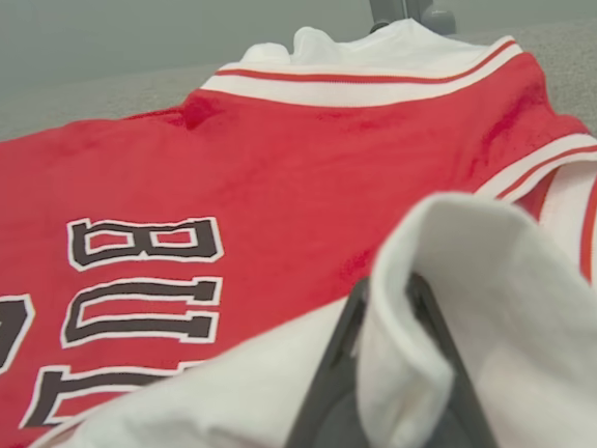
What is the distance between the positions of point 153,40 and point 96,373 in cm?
61.9

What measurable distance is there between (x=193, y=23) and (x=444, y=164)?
56.3cm

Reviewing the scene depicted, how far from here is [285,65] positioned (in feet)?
0.82

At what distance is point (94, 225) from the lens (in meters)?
0.23

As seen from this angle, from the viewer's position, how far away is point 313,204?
0.20 m

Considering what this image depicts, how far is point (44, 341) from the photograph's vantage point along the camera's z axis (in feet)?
0.62

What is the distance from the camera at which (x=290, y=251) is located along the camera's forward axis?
0.18 meters

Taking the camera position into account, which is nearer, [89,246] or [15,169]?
[89,246]

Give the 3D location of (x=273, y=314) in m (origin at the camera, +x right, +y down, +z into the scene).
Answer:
(-0.008, 0.029, 0.167)

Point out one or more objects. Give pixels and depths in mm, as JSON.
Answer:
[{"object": "garment", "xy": [21, 190], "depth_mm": 268}]

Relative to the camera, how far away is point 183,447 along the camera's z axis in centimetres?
10.4

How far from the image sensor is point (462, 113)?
0.21m

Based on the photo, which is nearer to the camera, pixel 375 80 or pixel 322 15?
pixel 375 80

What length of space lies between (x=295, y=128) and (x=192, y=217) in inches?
2.31

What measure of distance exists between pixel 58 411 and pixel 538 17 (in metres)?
0.60

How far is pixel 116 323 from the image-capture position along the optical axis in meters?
0.18

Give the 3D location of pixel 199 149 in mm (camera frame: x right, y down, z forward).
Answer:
(-45, -35, 251)

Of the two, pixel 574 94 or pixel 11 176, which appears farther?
pixel 11 176
